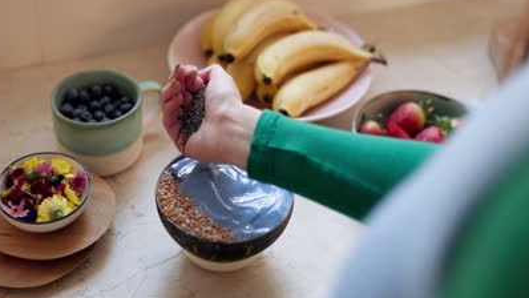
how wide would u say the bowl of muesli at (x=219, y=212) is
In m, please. Best guess: 0.138 metres.
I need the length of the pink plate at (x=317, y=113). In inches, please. Roughly 10.4 inches at its longest.
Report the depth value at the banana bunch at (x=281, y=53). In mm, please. Its depth is about 1151 millimetres.
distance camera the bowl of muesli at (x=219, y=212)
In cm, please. 96.2 centimetres from the camera.
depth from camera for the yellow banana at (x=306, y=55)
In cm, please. It's 116.9 centimetres away.
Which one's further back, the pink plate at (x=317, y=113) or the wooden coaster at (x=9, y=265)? The pink plate is the farther one.
